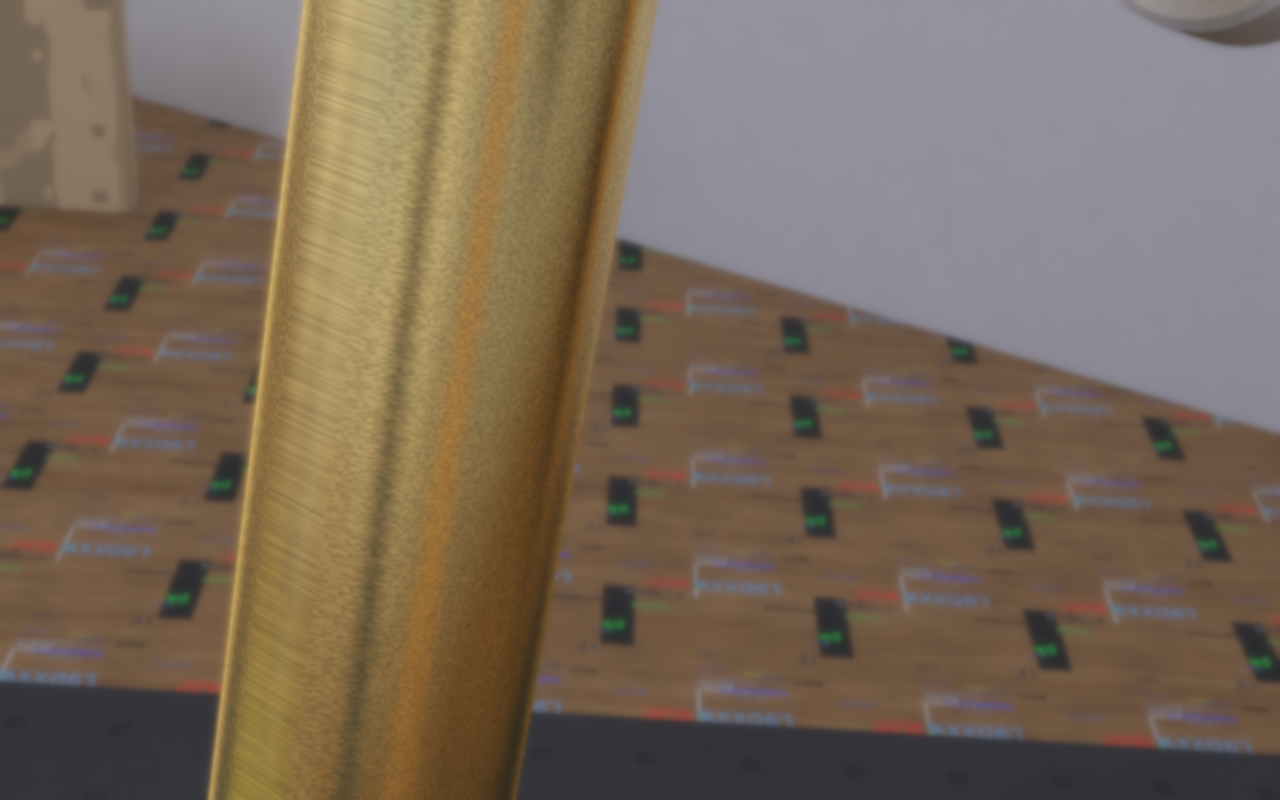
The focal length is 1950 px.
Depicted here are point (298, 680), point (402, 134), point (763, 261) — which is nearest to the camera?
point (402, 134)

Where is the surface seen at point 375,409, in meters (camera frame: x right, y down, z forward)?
(-0.034, 0.001, 0.253)

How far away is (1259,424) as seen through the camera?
2662mm

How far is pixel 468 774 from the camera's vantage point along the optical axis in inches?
10.88

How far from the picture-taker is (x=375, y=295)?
0.25 meters

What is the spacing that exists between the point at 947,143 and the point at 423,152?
2.55 metres

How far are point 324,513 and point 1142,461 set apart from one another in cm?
240.7

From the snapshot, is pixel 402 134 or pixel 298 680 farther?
pixel 298 680

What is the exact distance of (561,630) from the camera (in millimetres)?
2146

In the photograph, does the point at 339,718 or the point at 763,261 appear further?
the point at 763,261

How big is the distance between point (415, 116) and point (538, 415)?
44mm

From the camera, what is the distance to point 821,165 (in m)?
2.84

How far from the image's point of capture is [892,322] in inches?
113.25

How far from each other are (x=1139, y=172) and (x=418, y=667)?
246.7cm

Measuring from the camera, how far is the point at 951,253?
2795 mm

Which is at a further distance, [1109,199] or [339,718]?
[1109,199]

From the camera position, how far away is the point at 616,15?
0.24 metres

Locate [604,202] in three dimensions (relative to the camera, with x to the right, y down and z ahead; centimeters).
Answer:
(-0.5, -2.6, 25.6)

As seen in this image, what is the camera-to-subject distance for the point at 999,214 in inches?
107.59

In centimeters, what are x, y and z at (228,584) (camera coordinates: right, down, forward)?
(-46.1, 20.7, 218.1)

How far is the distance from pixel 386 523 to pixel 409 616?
1.4 centimetres

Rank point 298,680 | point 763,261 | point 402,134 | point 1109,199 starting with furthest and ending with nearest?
1. point 763,261
2. point 1109,199
3. point 298,680
4. point 402,134
